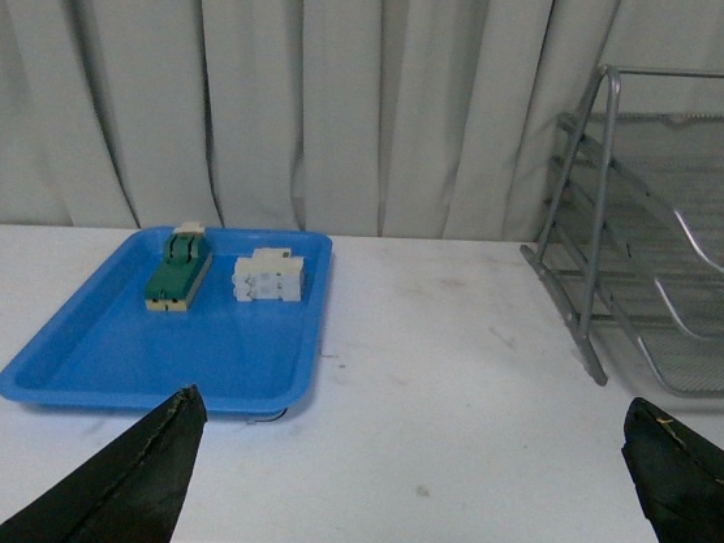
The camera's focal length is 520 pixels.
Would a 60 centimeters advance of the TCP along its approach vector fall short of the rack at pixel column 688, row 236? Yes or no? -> no
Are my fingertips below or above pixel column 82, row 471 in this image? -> above
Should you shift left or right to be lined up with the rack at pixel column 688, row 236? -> right
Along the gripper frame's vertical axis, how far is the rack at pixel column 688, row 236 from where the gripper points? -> down by 8.6 centimeters
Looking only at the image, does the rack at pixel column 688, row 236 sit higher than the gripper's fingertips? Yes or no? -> yes
